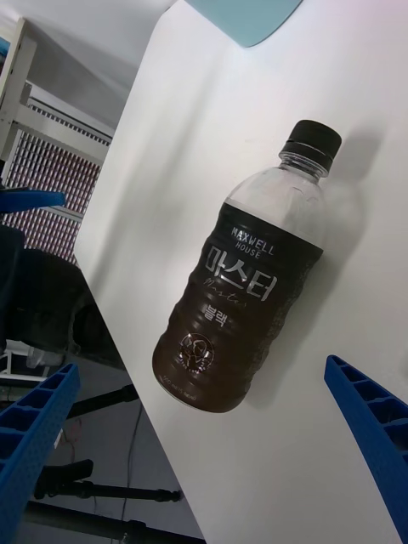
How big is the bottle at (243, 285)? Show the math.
Real size ≈ 18.3 cm
Endpoints: (185, 403), (324, 124)
Apparent size = sqrt((324 - 185)^2 + (403 - 124)^2) = 312 px
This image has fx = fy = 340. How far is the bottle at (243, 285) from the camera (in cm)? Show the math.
Distance = focal length * real size / apparent size = 340 * 18.3 / 312 = 19.9 cm
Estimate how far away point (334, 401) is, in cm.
18.6
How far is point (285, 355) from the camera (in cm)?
22.3
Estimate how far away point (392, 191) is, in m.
0.191
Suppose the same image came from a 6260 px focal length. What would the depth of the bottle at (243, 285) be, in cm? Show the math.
Distance = focal length * real size / apparent size = 6260 * 18.3 / 312 = 367.2 cm
